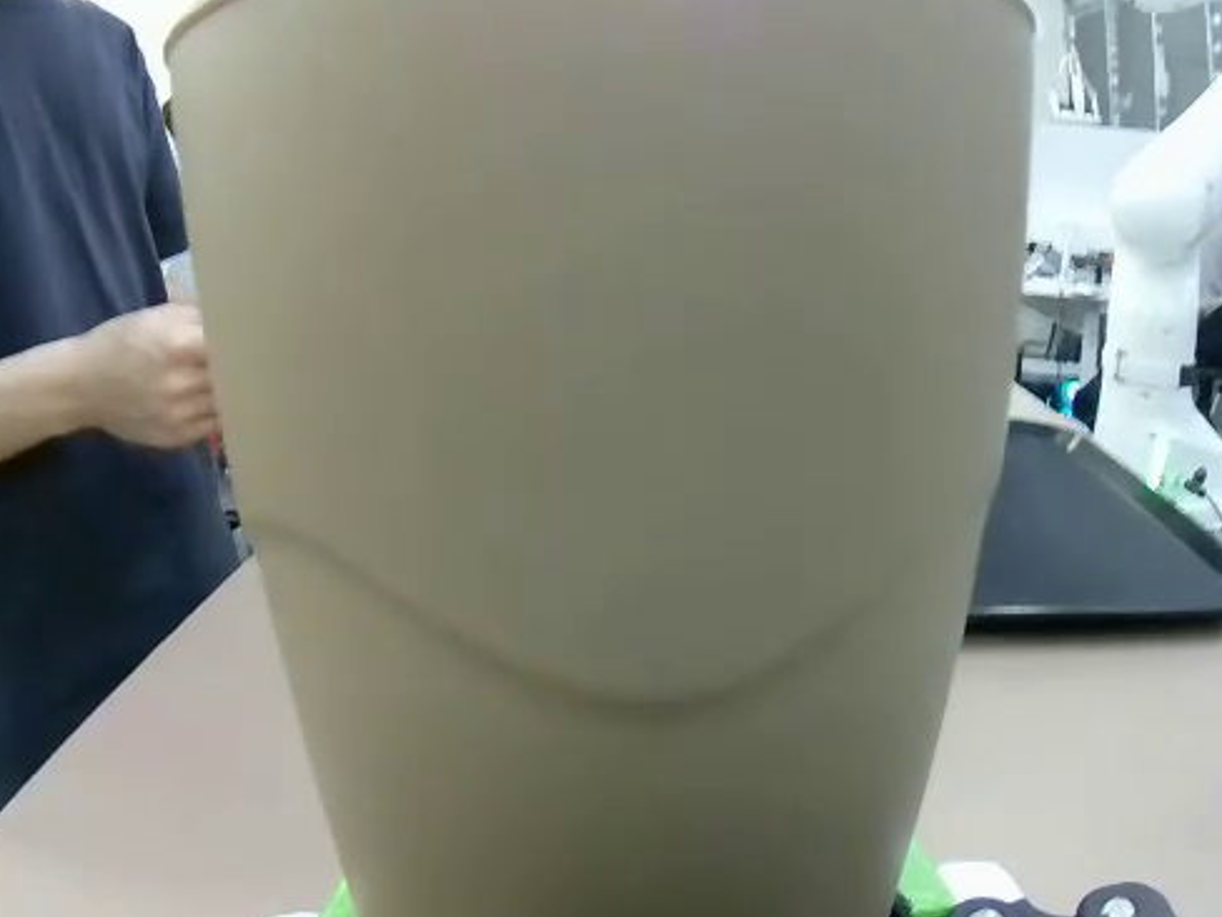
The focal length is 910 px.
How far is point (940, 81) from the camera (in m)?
0.05
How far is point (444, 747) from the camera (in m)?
0.07
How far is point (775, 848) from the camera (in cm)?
7.2
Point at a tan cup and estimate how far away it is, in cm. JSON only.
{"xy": [604, 239], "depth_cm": 5.0}
